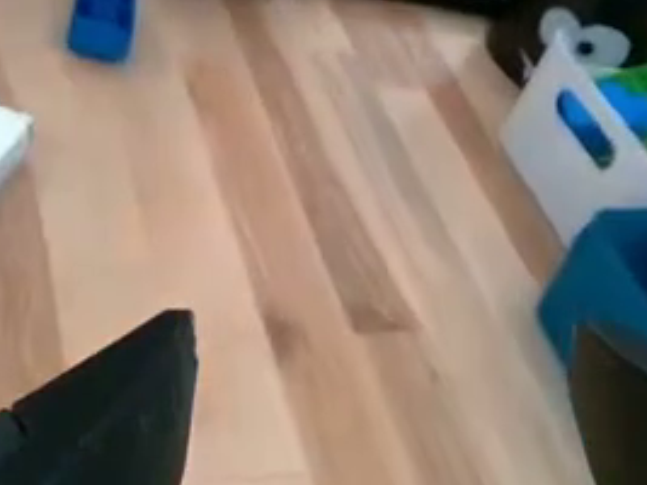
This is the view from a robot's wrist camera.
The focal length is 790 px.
depth to the point at (52, 175) ... 35.4 centimetres
estimated depth of the point at (1, 394) ... 28.0 centimetres
distance from the point at (609, 15) to the point at (52, 175) ... 38.3 centimetres
camera range gap the point at (609, 15) over the point at (214, 173) ... 13.2 centimetres
depth to the point at (403, 137) ... 48.9 centimetres
spatial distance the point at (403, 137) to the point at (466, 418) ... 19.3 centimetres
